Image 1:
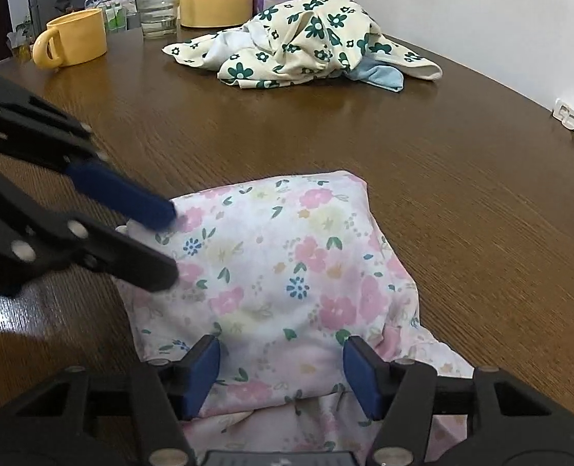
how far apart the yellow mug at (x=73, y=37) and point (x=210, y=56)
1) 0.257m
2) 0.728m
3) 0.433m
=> 1)
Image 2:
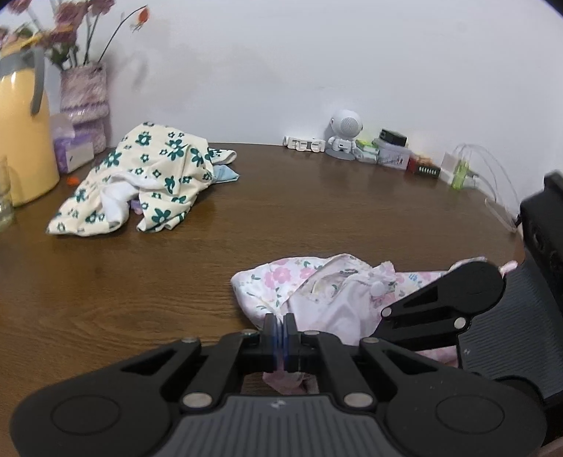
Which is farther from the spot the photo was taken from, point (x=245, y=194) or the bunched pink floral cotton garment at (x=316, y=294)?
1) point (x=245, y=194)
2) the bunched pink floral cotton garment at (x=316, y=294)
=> 1)
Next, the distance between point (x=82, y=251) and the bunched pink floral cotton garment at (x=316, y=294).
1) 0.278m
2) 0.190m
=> 1)
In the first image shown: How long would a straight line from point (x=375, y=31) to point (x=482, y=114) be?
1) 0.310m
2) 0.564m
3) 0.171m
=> 3)
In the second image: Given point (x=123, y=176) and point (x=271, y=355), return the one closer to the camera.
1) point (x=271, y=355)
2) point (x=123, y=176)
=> 1)
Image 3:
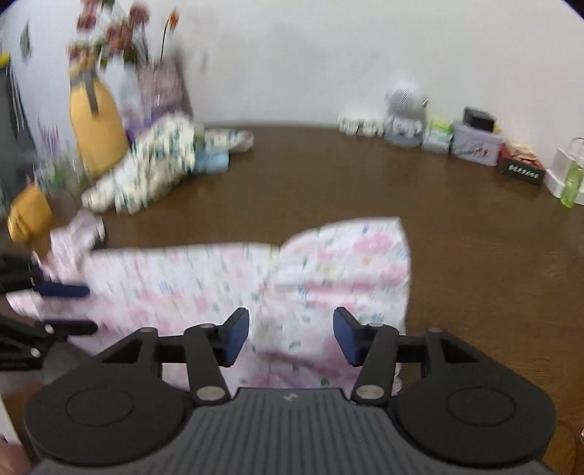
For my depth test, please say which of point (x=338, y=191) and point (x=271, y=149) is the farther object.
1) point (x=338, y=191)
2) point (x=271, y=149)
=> 2)
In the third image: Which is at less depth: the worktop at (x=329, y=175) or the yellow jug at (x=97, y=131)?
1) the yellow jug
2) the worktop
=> 2)
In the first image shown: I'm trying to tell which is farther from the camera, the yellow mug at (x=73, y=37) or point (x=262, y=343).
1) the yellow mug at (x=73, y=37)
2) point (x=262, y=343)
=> 1)
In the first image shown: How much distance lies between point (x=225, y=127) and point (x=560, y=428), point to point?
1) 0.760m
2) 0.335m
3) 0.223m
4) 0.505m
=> 2)
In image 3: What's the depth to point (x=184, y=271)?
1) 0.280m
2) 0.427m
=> 1)
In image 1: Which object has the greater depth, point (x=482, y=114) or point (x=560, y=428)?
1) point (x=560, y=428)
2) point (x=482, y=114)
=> 2)
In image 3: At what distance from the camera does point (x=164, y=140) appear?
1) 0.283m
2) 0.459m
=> 2)
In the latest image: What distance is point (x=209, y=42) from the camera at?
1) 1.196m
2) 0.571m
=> 2)
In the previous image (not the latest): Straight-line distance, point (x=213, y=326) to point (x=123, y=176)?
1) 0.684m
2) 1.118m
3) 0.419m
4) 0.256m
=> 4)
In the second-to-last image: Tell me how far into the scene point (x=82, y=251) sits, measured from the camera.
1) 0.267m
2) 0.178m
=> 1)
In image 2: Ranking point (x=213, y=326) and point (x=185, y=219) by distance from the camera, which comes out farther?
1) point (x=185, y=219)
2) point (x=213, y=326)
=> 1)
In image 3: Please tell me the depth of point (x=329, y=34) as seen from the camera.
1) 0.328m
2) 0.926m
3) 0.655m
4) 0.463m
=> 4)
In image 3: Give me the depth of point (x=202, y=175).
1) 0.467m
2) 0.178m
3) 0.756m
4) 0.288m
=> 1)
